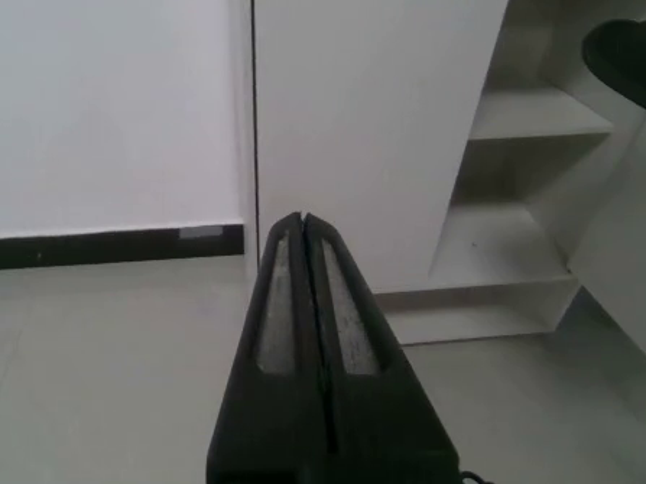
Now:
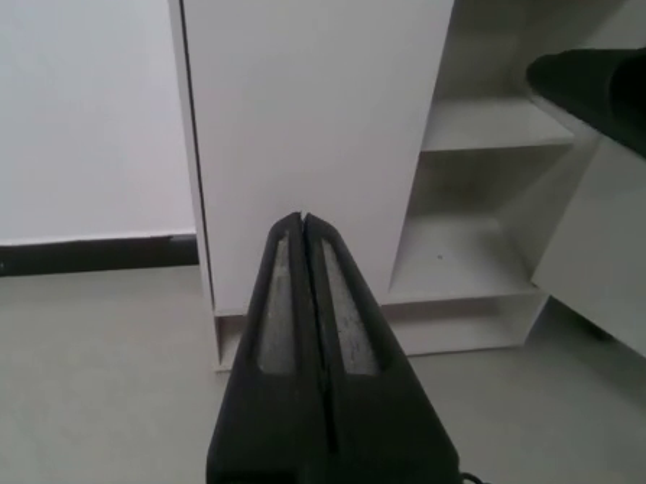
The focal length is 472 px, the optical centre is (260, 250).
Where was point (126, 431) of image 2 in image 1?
[173, 415]
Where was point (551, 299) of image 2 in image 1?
[582, 287]
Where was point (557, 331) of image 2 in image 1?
[586, 318]
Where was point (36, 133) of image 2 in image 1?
[80, 125]
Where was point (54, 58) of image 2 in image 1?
[100, 51]
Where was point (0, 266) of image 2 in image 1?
[40, 257]
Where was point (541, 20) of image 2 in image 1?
[578, 12]
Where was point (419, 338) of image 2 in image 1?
[455, 324]
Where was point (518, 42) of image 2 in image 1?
[553, 34]
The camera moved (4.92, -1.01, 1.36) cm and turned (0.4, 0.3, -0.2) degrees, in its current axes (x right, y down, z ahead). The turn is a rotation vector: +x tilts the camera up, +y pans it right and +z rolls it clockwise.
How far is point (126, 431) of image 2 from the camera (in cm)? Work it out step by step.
In image 1: (173, 415)
Lens distortion: small
Without the rotation = (173, 415) rotated by (-0.4, -0.3, 0.2) degrees = (170, 419)
Shift in x = 170 - 126 = 44 px
Pixels from centre = 170 - 260 = -90 px
Depth = (focal length * move right - pixels from centre * move ahead) / shift = (472 * 4.92 - (-90) * 1.36) / 44 = (2322.24 - (-122.4)) / 44 = 2444.64 / 44 = 55.6 cm
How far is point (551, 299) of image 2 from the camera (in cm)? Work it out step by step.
In image 1: (582, 287)
Lens distortion: too large to triangulate
Depth ~ 72.8 cm
